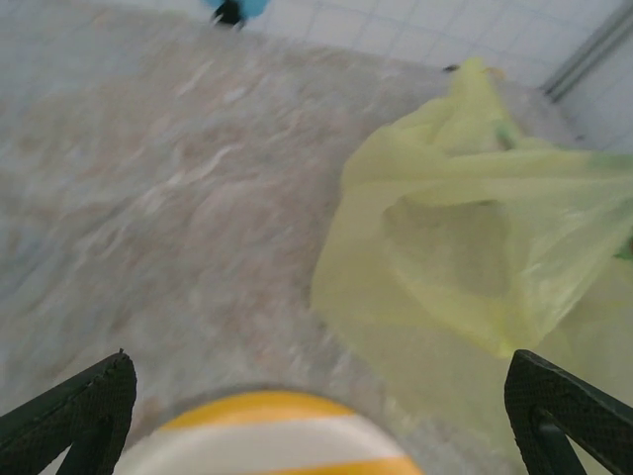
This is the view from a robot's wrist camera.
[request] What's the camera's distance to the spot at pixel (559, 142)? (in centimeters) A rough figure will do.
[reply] 63 cm
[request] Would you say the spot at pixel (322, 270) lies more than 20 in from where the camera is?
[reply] no
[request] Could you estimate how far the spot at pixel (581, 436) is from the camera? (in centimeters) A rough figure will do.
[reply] 7 cm
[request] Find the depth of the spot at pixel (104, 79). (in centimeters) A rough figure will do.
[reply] 36 cm
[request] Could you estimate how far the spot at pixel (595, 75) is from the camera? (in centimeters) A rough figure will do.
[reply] 70 cm
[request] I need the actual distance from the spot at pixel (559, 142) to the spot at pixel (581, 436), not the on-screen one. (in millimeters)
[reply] 695 mm
